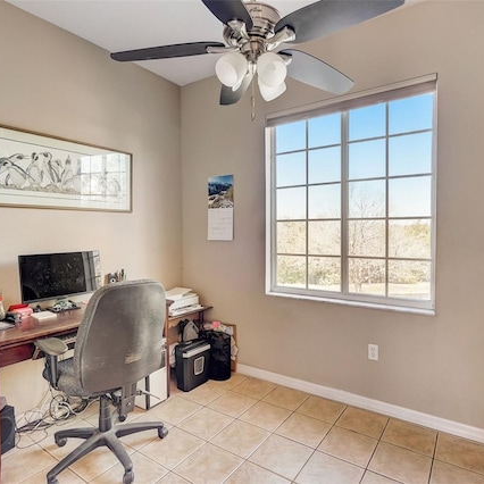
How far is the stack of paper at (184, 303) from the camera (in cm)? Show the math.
Edge pixels: (166, 301), (199, 301)
True size ~ 30.5 cm
Size in the image = 199 - 166 = 33 px
Focal length ~ 320 px
Depth = focal length * true size / size in the image = 320 * 30.5 / 33 = 295.8 cm
